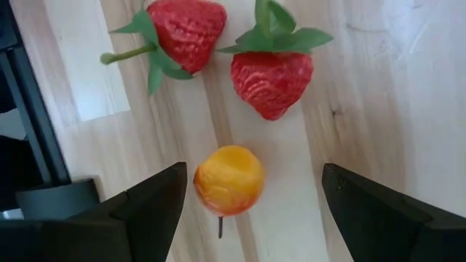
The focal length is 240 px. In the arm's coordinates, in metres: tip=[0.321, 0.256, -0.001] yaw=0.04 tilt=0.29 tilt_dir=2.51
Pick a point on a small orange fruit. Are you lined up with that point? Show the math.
Small orange fruit: pixel (228, 177)
Where the gripper would land: (256, 172)
Error right in the picture ≈ -0.009 m
Error up in the picture ≈ 0.002 m
Picture right, in the arm's axes = (cos(yaw), sin(yaw)) = (cos(0.04), sin(0.04)) = (0.999, 0.040)
Picture up, in the arm's axes = (-sin(yaw), cos(yaw)) = (-0.040, 0.999)
Move = error right · picture right + error up · picture up = -0.009 · (0.999, 0.040) + 0.002 · (-0.040, 0.999) = (-0.009, 0.002) m
Goal = tip + move = (0.321, 0.256) + (-0.009, 0.002) = (0.312, 0.258) m
Length of the move = √((-0.009)² + 0.002²) = 0.009 m
Lined up (within 0.02 m)? 0.009 < 0.02, so yes
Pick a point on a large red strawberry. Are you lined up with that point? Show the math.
Large red strawberry: pixel (272, 68)
Where the gripper would land: (256, 172)
Error right in the picture ≈ 0.007 m
Error up in the picture ≈ 0.045 m
Picture right, in the arm's axes = (cos(yaw), sin(yaw)) = (cos(0.04), sin(0.04)) = (0.999, 0.040)
Picture up, in the arm's axes = (-sin(yaw), cos(yaw)) = (-0.040, 0.999)
Move = error right · picture right + error up · picture up = 0.007 · (0.999, 0.040) + 0.045 · (-0.040, 0.999) = (0.005, 0.045) m
Goal = tip + move = (0.321, 0.256) + (0.005, 0.045) = (0.326, 0.301) m
Length of the move = √(0.005² + 0.045²) = 0.045 m
Lined up (within 0.02 m)? 0.045 ≥ 0.02, so no
